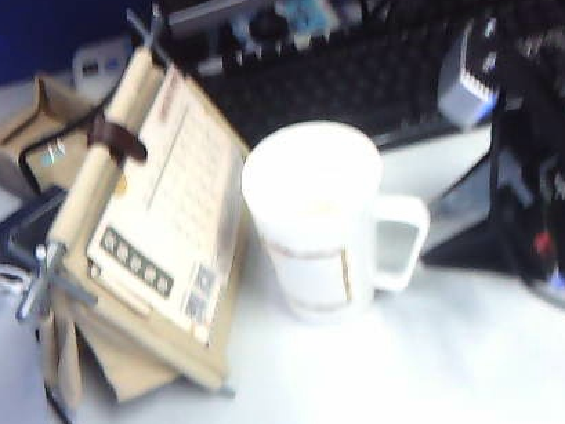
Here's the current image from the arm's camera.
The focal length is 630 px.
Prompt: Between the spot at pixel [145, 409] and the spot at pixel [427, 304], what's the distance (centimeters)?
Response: 20.9 cm

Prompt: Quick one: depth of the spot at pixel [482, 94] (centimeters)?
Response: 32.0 cm

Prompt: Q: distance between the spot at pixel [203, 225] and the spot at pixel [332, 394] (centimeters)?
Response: 14.5 cm

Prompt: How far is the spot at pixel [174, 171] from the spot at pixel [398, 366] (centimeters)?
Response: 20.0 cm

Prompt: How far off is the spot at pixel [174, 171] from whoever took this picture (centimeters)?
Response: 42.6 cm

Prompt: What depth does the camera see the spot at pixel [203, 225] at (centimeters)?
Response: 44.2 cm

